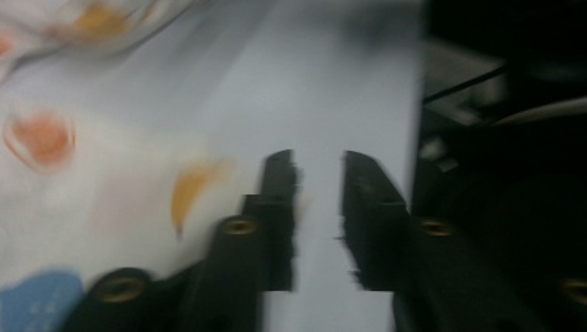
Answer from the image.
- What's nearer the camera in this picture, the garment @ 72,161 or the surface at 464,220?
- the garment @ 72,161
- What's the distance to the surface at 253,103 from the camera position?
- 21.7 cm
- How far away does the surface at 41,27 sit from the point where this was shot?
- 20.8 cm
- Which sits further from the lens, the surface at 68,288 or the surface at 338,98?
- the surface at 338,98
